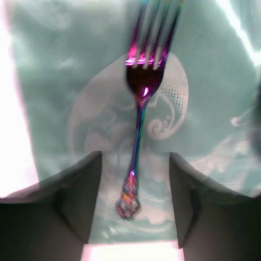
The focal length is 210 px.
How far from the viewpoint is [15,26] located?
12.7 centimetres

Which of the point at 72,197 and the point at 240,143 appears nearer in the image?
the point at 72,197

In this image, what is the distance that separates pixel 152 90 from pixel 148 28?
0.132 feet

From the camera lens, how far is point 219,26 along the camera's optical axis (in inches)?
5.15

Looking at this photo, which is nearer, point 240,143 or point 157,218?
point 240,143

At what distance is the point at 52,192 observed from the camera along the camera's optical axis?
7.9 centimetres

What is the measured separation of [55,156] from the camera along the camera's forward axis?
0.176m

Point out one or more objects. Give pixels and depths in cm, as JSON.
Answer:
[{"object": "fork", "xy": [140, 114], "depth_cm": 16.0}]

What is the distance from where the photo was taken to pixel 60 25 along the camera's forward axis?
0.127 metres

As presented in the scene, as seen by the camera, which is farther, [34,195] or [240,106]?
[240,106]

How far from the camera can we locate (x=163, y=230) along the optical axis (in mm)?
238

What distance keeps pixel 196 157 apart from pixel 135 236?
4.82 inches

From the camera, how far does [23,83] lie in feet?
0.473

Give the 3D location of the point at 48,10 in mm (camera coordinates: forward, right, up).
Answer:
(123, -46, 68)

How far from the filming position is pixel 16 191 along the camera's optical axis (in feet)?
0.636

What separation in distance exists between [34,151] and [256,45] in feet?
0.591

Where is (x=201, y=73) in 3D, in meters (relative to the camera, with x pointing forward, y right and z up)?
(0.147, 0.050, 0.040)

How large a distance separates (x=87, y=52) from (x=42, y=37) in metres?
0.027
